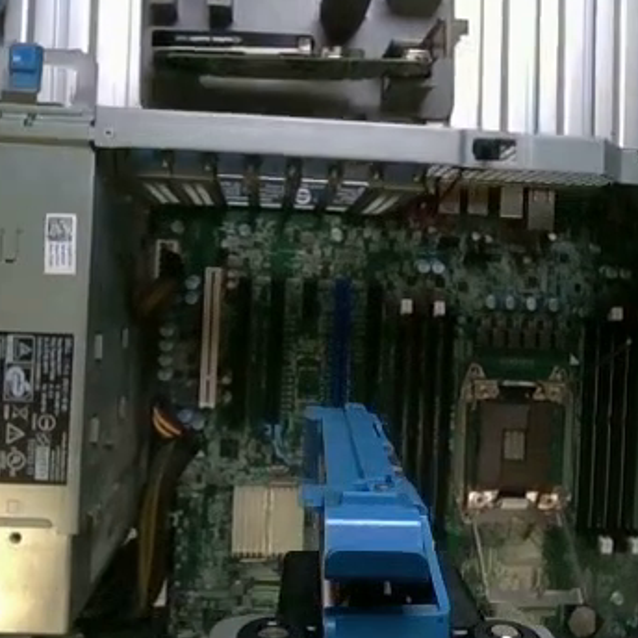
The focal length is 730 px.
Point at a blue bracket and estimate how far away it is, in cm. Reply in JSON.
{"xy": [384, 635], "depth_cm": 10.3}
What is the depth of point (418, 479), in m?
0.46
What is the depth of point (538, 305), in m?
0.47
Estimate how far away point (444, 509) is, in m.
0.47
